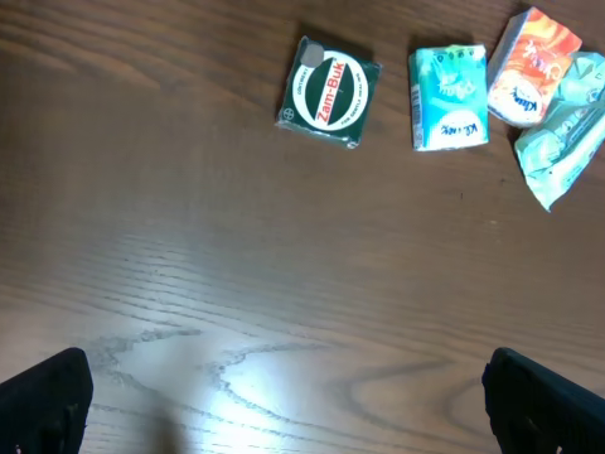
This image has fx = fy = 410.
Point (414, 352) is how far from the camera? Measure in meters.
Maybe 0.363 meters.
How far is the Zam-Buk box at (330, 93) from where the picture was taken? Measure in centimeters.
The camera is 29.6 centimeters from the Zam-Buk box at (330, 93).
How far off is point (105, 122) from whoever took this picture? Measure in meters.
Somewhere near 0.295 meters.
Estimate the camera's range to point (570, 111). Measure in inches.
About 12.7 inches.
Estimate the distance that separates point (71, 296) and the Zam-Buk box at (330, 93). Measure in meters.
Best guess: 0.250 meters.
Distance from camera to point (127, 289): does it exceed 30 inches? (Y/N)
N
